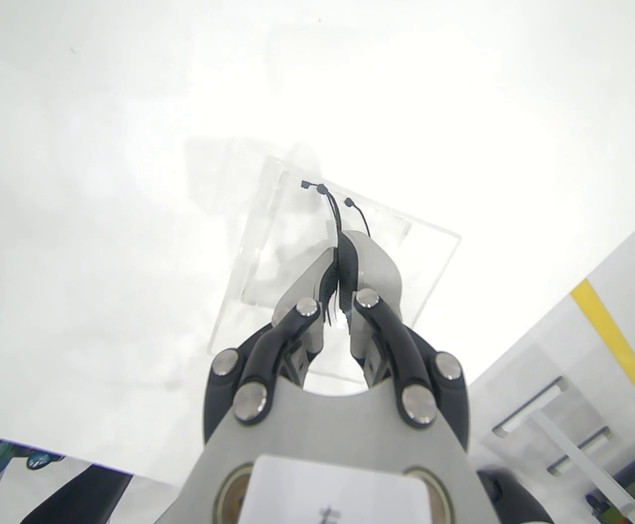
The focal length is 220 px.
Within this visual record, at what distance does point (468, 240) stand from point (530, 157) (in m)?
0.063

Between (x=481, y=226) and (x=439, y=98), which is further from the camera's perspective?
(x=481, y=226)

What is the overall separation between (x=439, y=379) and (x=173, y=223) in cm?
14.4

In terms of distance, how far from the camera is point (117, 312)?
13.2 cm

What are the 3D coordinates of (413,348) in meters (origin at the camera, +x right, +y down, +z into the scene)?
(0.025, 0.033, 0.070)

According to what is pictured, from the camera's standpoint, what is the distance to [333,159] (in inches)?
4.91

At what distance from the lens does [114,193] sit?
11.4cm

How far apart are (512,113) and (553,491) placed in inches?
107.51

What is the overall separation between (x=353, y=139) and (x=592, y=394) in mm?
2136

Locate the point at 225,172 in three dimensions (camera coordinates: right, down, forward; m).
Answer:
(-0.060, -0.039, 0.119)

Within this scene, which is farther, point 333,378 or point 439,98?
point 333,378

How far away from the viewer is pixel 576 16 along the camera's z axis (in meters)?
0.121

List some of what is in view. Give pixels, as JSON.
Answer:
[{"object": "clear plastic tray", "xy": [427, 279]}]

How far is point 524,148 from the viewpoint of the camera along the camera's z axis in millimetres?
139

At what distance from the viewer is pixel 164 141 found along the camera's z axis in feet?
0.364

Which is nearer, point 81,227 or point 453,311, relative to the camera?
point 81,227

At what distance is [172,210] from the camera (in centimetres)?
12.1

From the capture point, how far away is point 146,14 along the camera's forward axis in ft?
0.316
